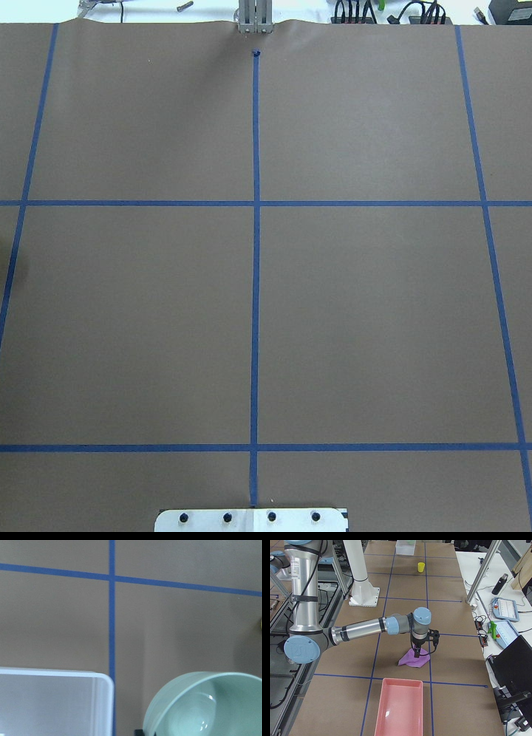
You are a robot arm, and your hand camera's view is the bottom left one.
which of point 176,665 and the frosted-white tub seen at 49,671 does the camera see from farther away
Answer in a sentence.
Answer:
Of point 176,665 and the frosted-white tub seen at 49,671, the one farther from the camera is point 176,665.
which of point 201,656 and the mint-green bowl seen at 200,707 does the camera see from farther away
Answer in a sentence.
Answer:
Of point 201,656 and the mint-green bowl seen at 200,707, the one farther from the camera is point 201,656.
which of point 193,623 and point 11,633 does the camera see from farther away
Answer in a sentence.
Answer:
Of point 193,623 and point 11,633, the one farther from the camera is point 193,623.
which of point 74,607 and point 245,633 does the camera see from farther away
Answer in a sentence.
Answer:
Of point 74,607 and point 245,633, the one farther from the camera is point 245,633.
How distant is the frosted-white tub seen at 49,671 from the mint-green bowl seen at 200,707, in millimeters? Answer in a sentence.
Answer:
The mint-green bowl seen at 200,707 and the frosted-white tub seen at 49,671 sit about 215mm from each other.
